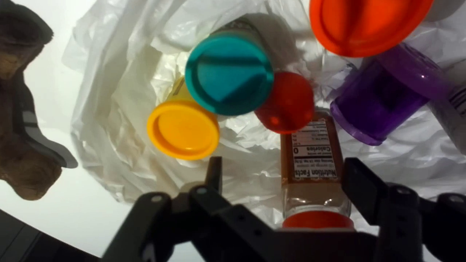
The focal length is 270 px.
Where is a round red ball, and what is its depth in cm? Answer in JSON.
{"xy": [287, 102], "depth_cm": 17.1}
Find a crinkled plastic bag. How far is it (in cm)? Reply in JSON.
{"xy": [123, 95], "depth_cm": 18.6}
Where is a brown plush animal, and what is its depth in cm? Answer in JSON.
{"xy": [23, 165], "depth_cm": 26.1}
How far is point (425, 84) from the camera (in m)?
0.16
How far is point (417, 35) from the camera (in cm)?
17.3
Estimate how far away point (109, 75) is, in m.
0.16
